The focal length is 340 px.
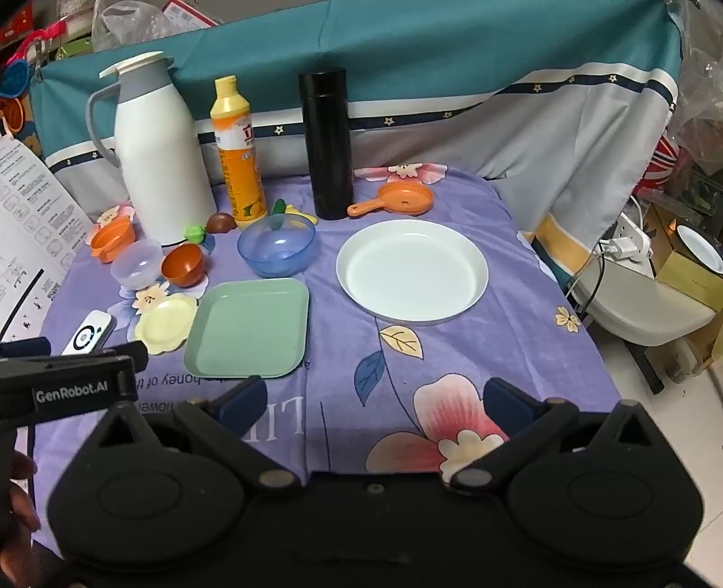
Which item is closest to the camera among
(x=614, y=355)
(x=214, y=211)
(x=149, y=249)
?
(x=149, y=249)

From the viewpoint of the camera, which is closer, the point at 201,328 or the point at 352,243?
the point at 201,328

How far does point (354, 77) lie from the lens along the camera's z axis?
16.13 inches

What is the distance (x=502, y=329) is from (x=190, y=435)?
348 millimetres

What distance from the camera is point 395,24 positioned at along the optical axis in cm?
34.1

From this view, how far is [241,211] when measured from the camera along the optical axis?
0.465 m

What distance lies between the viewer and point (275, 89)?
0.426m

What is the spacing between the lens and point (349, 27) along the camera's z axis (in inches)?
13.86

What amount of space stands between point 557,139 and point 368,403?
1.822 ft

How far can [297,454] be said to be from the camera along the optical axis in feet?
0.871

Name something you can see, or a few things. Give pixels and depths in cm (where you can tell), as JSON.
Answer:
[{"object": "clear bowl", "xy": [137, 263]}, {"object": "white round plate", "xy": [411, 269], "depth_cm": 42.6}, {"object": "red-brown bowl", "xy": [183, 265], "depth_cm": 41.7}, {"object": "blue bowl", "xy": [277, 244], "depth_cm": 47.1}, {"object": "small yellow scalloped plate", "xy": [165, 324], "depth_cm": 36.4}, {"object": "green square plate", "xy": [251, 328], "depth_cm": 36.5}]

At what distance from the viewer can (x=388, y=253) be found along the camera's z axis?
0.448 m

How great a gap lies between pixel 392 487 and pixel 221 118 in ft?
1.496

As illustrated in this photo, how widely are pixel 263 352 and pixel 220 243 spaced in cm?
22.9

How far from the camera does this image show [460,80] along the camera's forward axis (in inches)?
15.86

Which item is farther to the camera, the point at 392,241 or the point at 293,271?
the point at 392,241

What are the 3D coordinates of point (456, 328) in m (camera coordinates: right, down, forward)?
(0.091, 0.033, 0.361)

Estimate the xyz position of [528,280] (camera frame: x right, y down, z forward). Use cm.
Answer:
(20.6, -2.3, 41.6)
